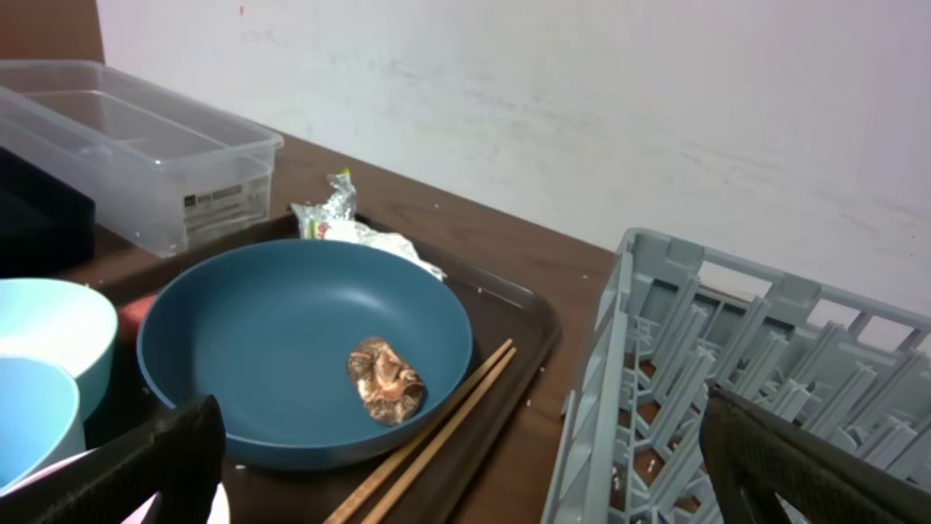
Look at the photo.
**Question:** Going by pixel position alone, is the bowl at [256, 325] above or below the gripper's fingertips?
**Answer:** above

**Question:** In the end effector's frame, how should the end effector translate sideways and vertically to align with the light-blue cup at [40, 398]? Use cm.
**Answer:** 17.7 cm to the left and 6.3 cm down

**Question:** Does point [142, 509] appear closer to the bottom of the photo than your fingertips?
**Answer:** yes

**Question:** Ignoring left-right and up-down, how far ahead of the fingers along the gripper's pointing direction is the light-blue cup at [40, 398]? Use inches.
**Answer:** 3.2 in

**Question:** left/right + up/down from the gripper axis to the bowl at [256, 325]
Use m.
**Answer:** 0.152 m to the left and 0.117 m down

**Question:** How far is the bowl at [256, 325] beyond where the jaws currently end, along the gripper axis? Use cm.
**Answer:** 22.3 cm

